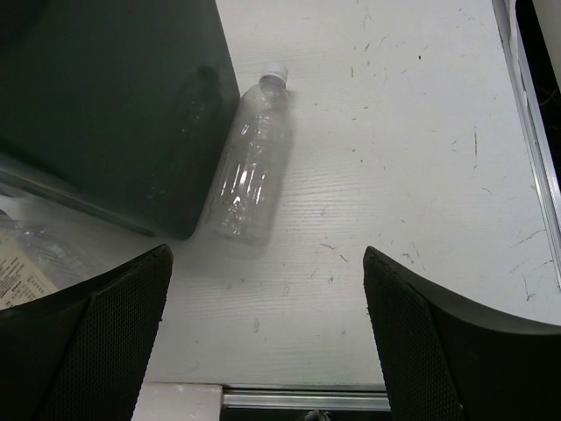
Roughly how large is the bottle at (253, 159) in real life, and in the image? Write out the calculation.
Physical size ≈ 21.4 cm
Edges: (233, 239), (278, 64)
Size in pixels = √((278 − 233)² + (239 − 64)²) = 181 px
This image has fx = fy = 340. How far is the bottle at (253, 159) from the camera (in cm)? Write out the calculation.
Distance from the camera = focal length × physical size ÷ size in pixels = 340 × 21.4 ÷ 181 = 40.2 cm
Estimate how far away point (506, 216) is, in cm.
36.5
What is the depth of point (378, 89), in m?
0.424
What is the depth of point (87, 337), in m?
0.086
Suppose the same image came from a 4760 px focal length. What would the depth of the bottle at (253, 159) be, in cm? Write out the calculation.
Distance from the camera = focal length × physical size ÷ size in pixels = 4760 × 21.4 ÷ 181 = 562.8 cm
